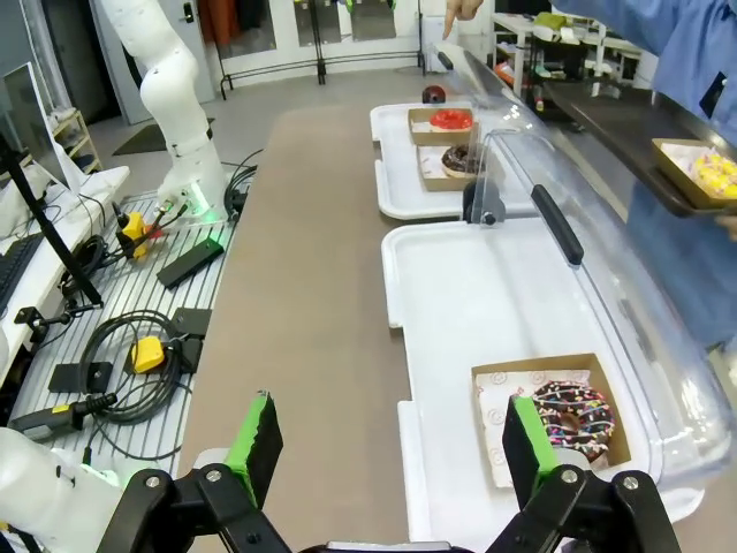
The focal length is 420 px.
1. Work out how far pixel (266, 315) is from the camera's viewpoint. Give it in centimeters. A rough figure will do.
53 centimeters
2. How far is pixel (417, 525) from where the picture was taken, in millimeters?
318 millimeters
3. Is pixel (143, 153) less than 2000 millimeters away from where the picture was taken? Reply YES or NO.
NO
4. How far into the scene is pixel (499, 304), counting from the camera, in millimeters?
509 millimeters
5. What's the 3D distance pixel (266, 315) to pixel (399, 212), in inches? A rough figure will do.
10 inches
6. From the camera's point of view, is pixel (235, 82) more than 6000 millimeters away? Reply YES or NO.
NO
